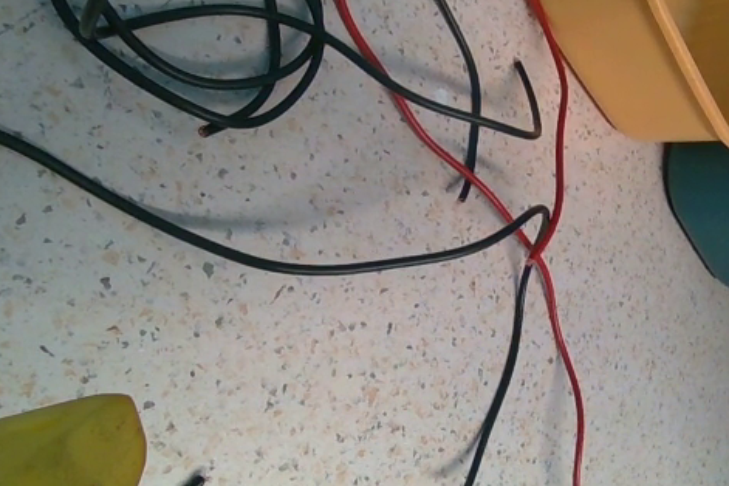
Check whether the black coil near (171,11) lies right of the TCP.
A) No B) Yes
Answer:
A
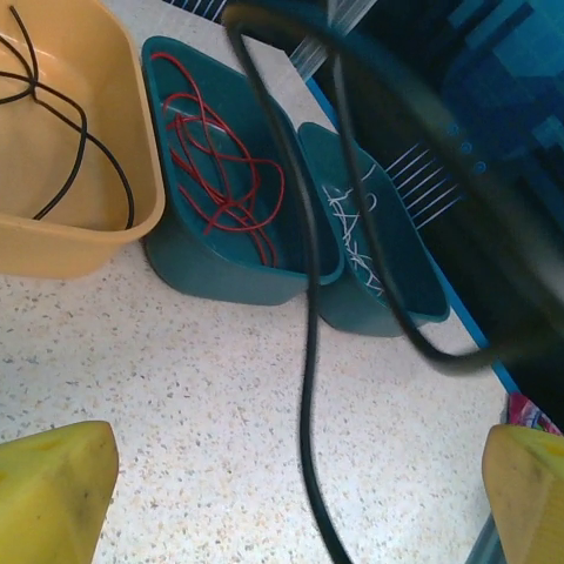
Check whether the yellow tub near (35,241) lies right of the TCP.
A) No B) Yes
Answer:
A
